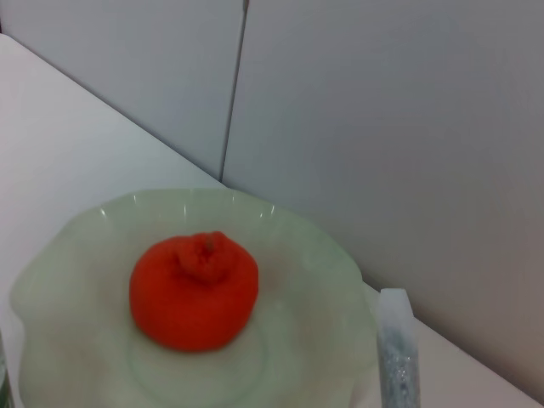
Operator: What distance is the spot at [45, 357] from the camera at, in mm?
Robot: 279 millimetres
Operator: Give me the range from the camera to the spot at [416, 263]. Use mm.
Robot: 403 millimetres
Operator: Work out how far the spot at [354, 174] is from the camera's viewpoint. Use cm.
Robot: 40.8 centimetres
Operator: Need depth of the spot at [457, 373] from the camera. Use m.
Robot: 0.377 metres
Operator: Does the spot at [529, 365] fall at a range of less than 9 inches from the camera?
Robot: no
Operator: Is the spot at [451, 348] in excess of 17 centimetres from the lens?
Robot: yes
